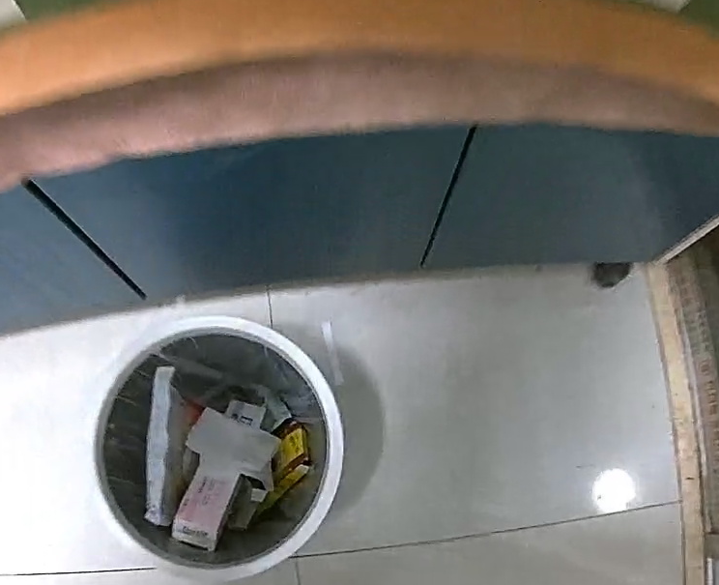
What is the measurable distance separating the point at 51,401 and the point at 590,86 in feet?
2.533

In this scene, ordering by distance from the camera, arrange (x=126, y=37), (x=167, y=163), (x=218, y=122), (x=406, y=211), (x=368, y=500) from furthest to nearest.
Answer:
(x=368, y=500) > (x=406, y=211) > (x=167, y=163) > (x=218, y=122) > (x=126, y=37)

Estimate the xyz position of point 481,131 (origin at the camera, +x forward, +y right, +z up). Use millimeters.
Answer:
(440, 93, 125)

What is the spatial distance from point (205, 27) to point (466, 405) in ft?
2.160

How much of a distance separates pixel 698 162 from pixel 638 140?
0.310ft

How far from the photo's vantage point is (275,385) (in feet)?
2.126

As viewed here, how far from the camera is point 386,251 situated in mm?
701

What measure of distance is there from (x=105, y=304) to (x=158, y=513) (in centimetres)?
31.4

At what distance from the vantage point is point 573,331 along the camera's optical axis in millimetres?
849

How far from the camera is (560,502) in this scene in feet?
2.537

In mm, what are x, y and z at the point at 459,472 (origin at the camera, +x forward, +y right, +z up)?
(775, 138, -237)

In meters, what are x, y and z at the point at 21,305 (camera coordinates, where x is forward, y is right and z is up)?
(0.664, -0.415, 0.003)

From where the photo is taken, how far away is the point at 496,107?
31.7 centimetres

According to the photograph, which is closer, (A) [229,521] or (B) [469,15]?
(B) [469,15]

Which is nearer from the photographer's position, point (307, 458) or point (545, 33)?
point (545, 33)

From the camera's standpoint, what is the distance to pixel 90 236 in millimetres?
520

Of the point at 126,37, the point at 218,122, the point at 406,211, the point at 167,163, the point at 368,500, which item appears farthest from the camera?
the point at 368,500

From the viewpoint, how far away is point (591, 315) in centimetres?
85.9

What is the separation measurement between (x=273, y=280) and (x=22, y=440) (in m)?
0.428

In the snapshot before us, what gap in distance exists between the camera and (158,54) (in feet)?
0.807

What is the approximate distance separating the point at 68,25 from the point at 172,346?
16.33 inches

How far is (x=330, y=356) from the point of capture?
80.9 cm
